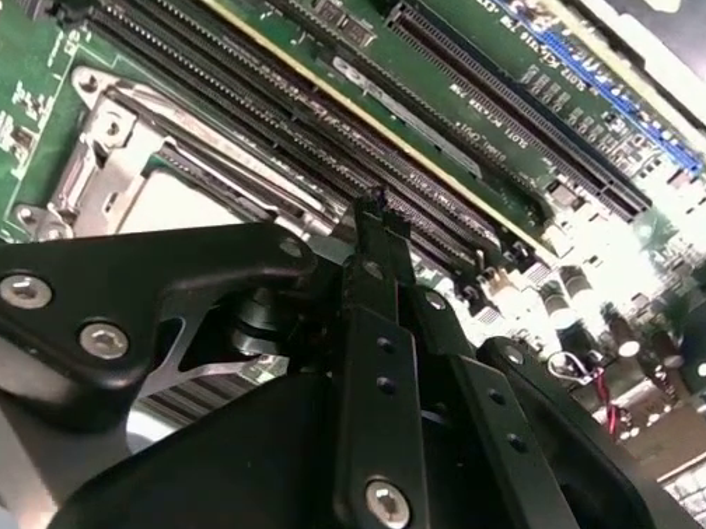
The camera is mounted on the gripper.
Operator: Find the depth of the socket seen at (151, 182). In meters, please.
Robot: Roughly 0.164 metres
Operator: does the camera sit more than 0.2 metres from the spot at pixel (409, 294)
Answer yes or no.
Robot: No
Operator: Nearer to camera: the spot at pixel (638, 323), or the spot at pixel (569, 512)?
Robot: The spot at pixel (569, 512)
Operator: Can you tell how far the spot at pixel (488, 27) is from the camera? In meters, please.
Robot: Roughly 0.142 metres
